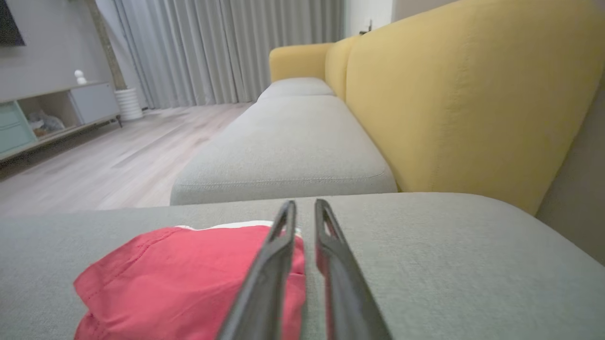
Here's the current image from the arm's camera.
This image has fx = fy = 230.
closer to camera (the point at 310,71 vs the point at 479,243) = point at 479,243
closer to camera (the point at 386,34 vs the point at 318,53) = point at 386,34
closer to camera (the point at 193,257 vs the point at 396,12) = point at 193,257
